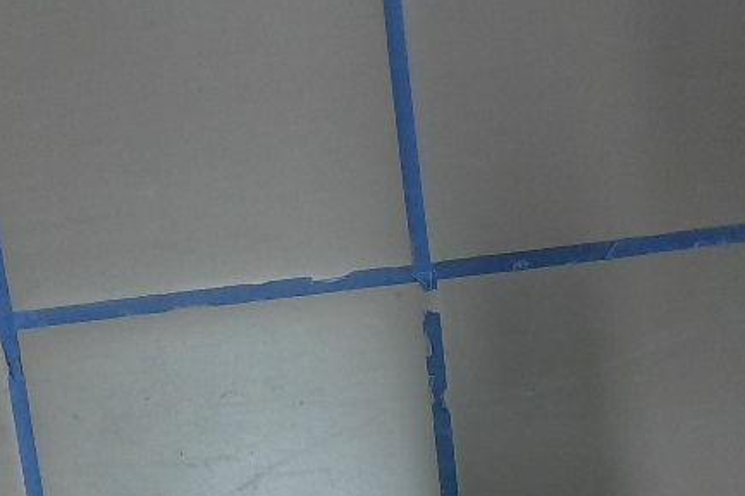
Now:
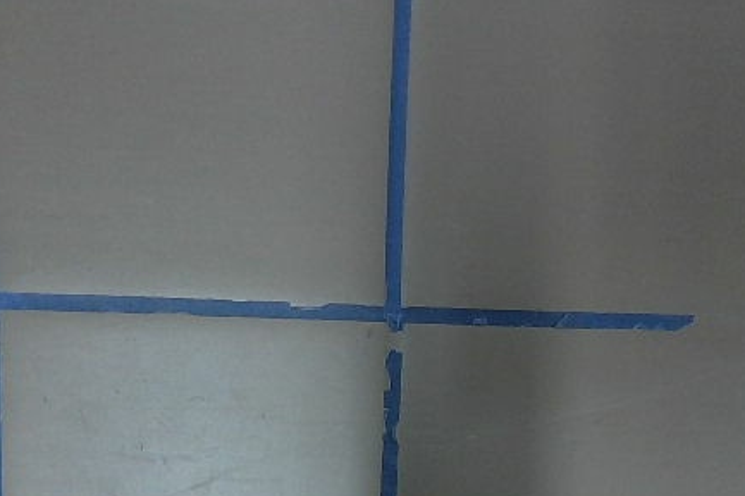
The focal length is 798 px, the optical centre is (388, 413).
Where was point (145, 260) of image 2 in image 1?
[155, 256]
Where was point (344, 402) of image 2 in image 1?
[385, 375]
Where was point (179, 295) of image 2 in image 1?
[195, 287]
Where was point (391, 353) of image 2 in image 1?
[427, 315]
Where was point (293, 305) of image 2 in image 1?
[315, 279]
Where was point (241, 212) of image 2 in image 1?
[246, 189]
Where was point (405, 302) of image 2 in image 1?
[434, 257]
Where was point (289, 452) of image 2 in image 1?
[334, 437]
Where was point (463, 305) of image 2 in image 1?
[499, 251]
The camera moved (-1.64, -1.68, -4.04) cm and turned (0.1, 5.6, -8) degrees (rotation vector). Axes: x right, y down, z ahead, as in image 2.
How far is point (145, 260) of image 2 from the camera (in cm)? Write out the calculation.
Same point in image 1: (155, 256)
Lens distortion: small
With the camera's turn undone = (155, 256) rotated by (-0.1, -5.6, 8) degrees = (93, 215)
Parallax in x = 93 − 145 = -52 px
Pixels from centre = 93 − 388 = -295 px
Depth = (focal length × move right − pixels from centre × move ahead) ÷ parallax = (798 × (-1.64) − (-295) × (-4.04)) ÷ (-52) = (-1308.72 − 1191.8) ÷ (-52) = -2500.52 ÷ (-52) = 48.1 cm
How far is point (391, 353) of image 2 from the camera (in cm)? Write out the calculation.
Same point in image 1: (427, 315)
Lens distortion: small
With the camera's turn undone = (427, 315) rotated by (-0.1, -5.6, 8) degrees = (362, 317)
Parallax in y = 317 − 353 = -36 px
Pixels from centre = 317 − 413 = -96 px
Depth = (focal length × move down − pixels from centre × move ahead) ÷ parallax = (798 × (-1.68) − (-96) × (-4.04)) ÷ (-36) = (-1340.64 − 387.84) ÷ (-36) = -1728.48 ÷ (-36) = 48.0 cm
